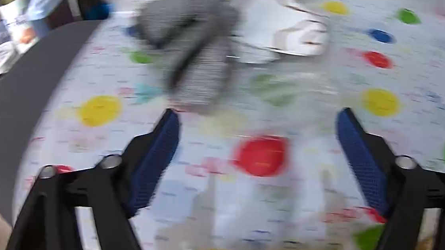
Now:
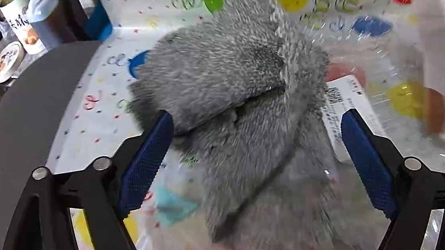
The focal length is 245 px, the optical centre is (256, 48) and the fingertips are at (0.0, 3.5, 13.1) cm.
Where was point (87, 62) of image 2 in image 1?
[93, 30]
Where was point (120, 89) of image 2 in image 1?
[118, 42]
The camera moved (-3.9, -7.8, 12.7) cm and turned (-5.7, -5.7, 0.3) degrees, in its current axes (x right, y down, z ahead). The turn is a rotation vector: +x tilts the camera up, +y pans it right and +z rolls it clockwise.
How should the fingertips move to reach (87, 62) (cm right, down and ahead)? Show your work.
In image 1: (93, 30)
Lens distortion: too large to triangulate
Depth by eye ≈ 22.8 cm
Right of the camera ≈ -19.1 cm
Down from the camera ≈ 1.6 cm
Offset = (right, down, depth) - fingertips = (-19.1, 1.6, 22.8) - (0.0, 3.5, 13.1) = (-19.1, -1.9, 9.7) cm
Between the fingers? no
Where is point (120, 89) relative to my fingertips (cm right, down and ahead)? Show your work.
In image 1: (118, 42)
Lens distortion: too large to triangulate
Depth by eye ≈ 20.4 cm
Right of the camera ≈ -12.9 cm
Down from the camera ≈ 3.9 cm
Offset = (right, down, depth) - fingertips = (-12.9, 3.9, 20.4) - (0.0, 3.5, 13.1) = (-12.9, 0.4, 7.3) cm
Between the fingers? no
